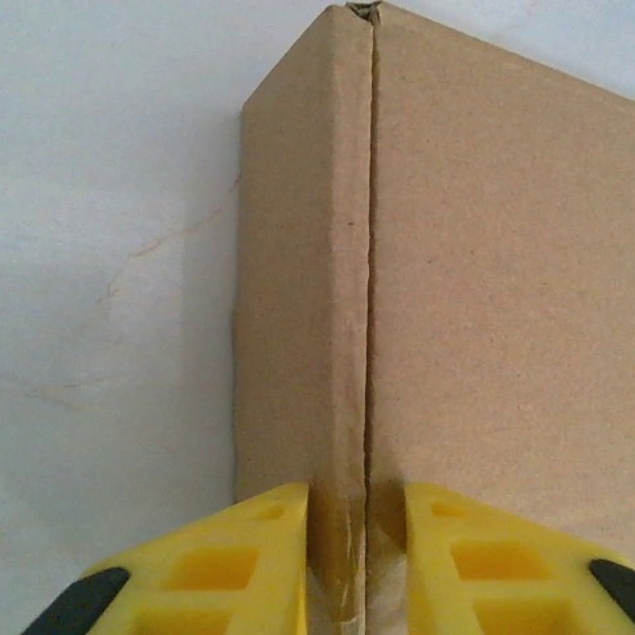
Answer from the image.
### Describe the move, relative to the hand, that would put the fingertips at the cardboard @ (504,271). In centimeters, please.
3.0 right, 3.4 up, 3.2 forward

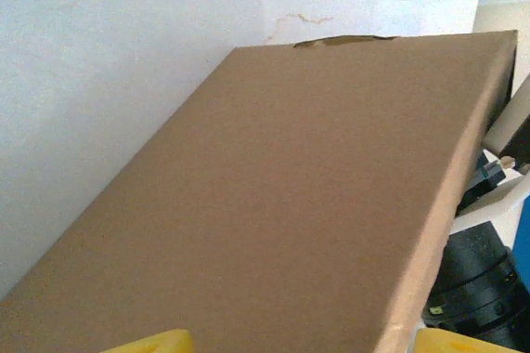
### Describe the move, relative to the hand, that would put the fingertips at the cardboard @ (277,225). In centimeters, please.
0.9 left, 1.4 up, 4.0 forward

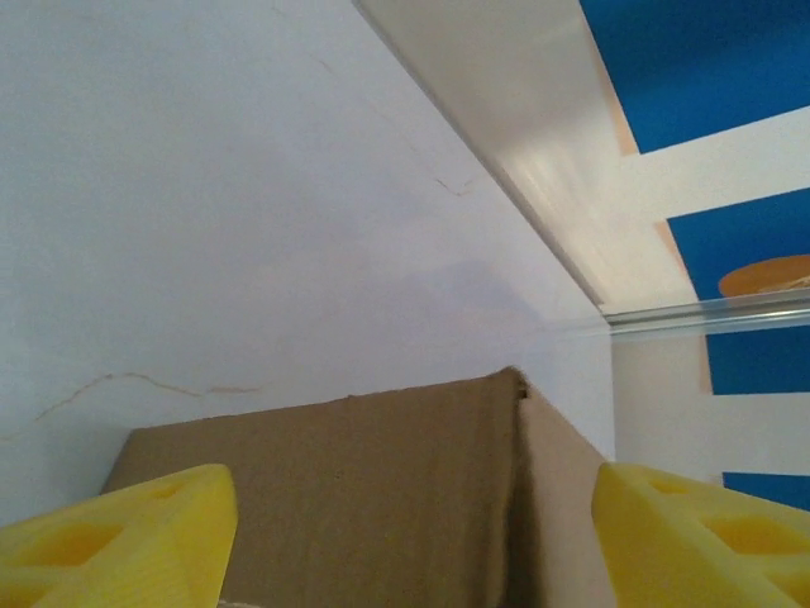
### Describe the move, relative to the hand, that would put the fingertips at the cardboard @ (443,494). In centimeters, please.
0.6 right, 0.7 down, 0.5 forward

